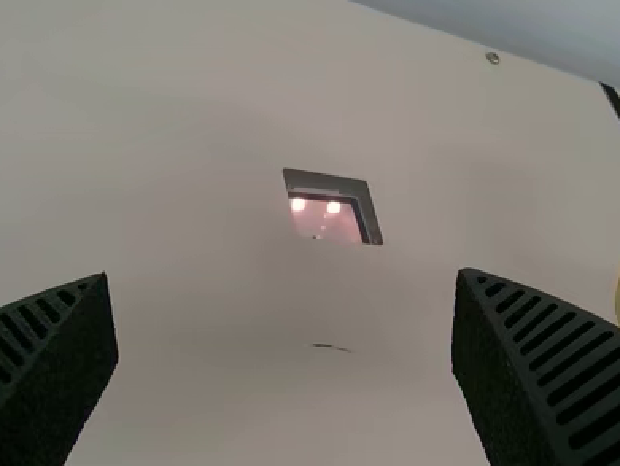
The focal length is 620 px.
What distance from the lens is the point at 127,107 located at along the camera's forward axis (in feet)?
1.159

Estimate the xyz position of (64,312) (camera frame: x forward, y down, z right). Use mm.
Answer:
(117, 15, -46)

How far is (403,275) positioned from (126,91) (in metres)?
0.193

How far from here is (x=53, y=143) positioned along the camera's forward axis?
31.8cm

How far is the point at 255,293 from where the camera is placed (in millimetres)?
321

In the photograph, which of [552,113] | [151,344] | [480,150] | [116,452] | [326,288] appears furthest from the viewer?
[552,113]

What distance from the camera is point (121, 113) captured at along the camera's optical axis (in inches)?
13.72

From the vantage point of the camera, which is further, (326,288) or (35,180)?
(326,288)

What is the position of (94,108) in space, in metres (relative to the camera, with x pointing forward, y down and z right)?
(0.342, -0.066, -0.116)

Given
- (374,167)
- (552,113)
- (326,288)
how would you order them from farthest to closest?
1. (552,113)
2. (374,167)
3. (326,288)

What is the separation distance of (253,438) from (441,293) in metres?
0.161

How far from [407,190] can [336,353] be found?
0.482ft

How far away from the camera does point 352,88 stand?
0.460 metres

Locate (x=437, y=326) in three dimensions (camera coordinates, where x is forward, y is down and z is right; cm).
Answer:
(36.6, 5.6, 7.6)

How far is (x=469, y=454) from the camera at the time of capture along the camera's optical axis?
1.063ft

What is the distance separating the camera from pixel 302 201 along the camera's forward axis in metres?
0.374

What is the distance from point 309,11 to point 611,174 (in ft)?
1.022

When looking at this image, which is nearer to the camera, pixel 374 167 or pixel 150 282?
pixel 150 282

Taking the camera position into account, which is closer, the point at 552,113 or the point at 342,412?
the point at 342,412

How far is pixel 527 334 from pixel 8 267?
0.778ft

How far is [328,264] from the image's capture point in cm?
35.5

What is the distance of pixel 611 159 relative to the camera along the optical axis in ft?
1.914

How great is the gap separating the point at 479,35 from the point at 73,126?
454 mm
